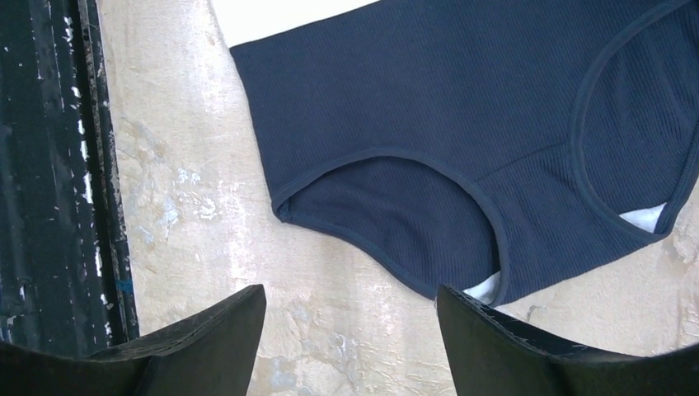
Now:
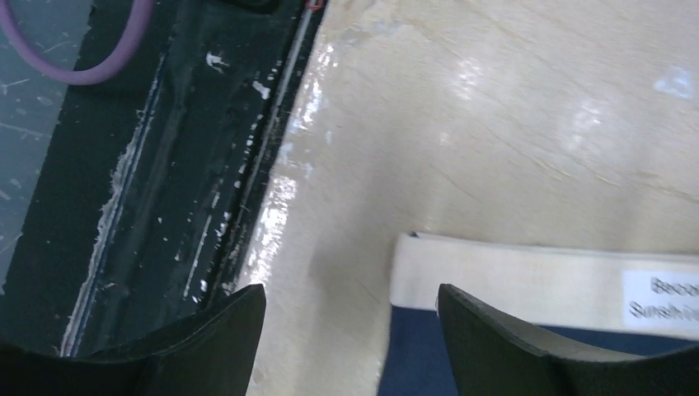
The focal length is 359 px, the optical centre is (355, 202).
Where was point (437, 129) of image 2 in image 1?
out of view
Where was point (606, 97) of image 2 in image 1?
out of view
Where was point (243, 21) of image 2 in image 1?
out of view
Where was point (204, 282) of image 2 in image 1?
[75, 89]
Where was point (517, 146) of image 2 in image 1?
out of view
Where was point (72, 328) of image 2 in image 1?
out of view
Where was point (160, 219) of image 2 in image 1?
[5, 48]
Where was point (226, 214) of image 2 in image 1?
[66, 20]
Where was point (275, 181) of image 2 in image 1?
out of view
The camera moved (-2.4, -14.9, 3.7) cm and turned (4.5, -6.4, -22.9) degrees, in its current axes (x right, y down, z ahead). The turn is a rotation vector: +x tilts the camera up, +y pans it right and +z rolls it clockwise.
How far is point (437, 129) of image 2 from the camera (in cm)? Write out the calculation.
Match in image 1: out of view, so can't triangulate
Depth by eye ~ 18.6 cm
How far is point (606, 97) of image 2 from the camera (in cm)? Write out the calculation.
Match in image 1: out of view, so can't triangulate
Depth by eye ~ 17.8 cm
